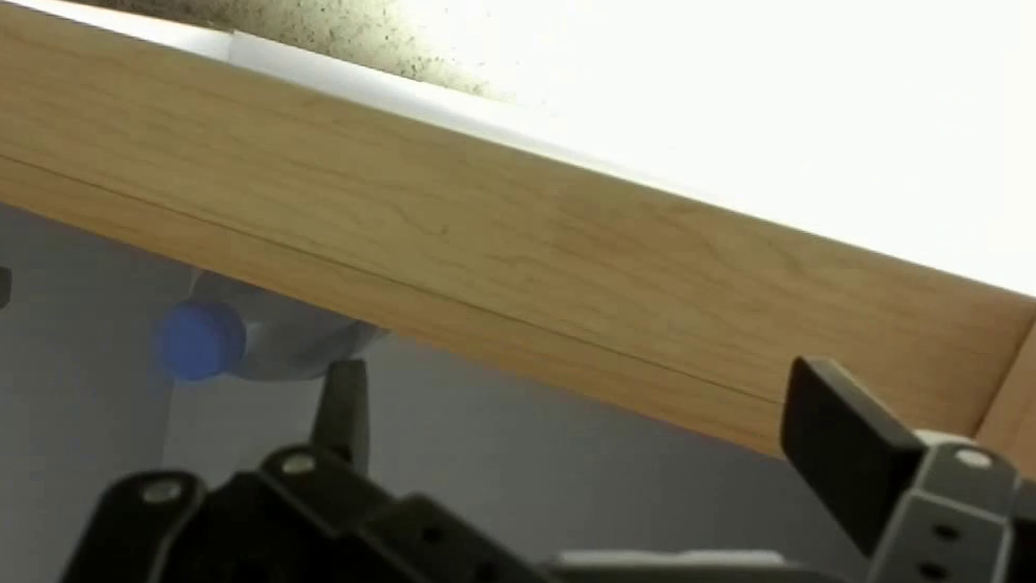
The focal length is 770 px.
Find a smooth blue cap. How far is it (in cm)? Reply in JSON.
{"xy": [202, 341], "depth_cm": 29.5}
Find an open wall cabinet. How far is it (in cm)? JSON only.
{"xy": [3, 437], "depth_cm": 42.1}
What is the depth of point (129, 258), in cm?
49.1
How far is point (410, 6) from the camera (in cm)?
50.6
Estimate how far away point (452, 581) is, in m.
0.08
